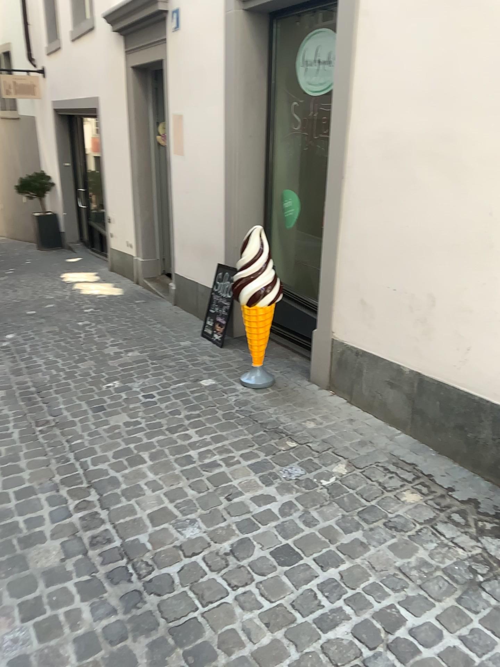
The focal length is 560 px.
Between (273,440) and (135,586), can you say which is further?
(273,440)

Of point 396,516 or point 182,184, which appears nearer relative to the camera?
point 396,516

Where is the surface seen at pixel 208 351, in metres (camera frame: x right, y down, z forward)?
(-0.31, 0.15, 4.02)

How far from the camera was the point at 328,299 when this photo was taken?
3.13 metres

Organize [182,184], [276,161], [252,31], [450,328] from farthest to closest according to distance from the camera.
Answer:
1. [182,184]
2. [276,161]
3. [252,31]
4. [450,328]

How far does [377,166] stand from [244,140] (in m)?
1.55

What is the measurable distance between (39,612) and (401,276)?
1954 millimetres

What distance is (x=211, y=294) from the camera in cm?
432

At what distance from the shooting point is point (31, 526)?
211 centimetres

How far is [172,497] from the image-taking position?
2.26m

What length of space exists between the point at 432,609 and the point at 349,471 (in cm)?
77

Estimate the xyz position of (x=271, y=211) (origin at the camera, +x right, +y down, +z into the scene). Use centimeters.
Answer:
(15, -92, 422)

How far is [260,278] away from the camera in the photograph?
3141 millimetres

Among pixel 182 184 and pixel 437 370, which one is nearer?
pixel 437 370

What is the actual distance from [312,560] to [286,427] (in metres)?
0.98

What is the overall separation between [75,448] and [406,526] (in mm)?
1556

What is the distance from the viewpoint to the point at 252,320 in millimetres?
3240

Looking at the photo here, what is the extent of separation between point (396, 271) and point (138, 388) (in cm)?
170

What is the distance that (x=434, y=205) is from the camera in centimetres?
232

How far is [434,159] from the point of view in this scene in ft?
7.51

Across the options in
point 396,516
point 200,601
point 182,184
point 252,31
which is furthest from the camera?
point 182,184

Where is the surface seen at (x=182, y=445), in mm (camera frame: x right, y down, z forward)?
(-331, 549, 2674)

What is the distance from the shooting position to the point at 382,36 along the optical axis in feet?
8.07
